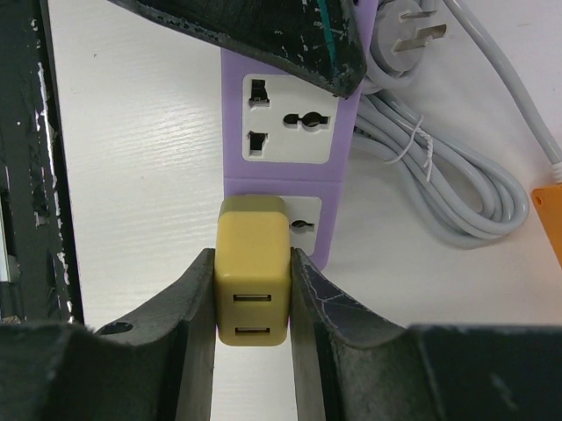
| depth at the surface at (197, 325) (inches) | 3.0 |
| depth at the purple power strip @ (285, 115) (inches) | 5.2 |
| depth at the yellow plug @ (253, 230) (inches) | 5.2 |
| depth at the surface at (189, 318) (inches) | 3.1 |
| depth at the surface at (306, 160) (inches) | 5.5 |
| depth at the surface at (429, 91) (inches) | 10.0 |
